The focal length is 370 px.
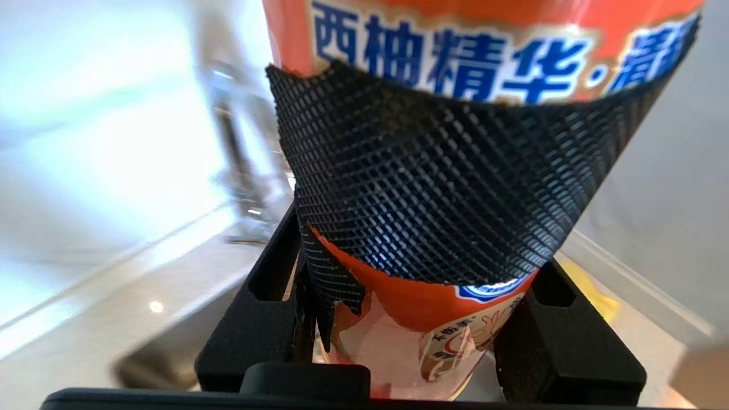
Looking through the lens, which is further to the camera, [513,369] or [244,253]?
[244,253]

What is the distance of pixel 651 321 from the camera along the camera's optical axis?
553 millimetres

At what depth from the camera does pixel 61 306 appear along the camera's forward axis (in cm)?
47.9

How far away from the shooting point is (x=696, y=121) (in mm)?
397

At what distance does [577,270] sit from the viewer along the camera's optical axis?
59.1 centimetres

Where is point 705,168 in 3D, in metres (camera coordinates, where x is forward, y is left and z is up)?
(0.415, -0.385, 0.046)

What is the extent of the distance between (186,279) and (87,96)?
11.90 inches

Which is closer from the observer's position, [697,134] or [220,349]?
[220,349]

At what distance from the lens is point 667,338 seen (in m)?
0.538

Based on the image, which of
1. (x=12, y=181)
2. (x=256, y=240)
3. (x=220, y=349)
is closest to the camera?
(x=220, y=349)

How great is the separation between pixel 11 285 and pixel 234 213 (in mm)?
273

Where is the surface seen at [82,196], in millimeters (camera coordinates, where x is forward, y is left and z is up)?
(413, 320, 14)

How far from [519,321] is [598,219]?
554mm

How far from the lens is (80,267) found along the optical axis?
464 millimetres

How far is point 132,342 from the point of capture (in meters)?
0.503

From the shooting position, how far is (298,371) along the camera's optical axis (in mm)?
67

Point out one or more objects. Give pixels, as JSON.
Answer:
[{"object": "orange bottle", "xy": [455, 52]}]

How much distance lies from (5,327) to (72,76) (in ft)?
1.089
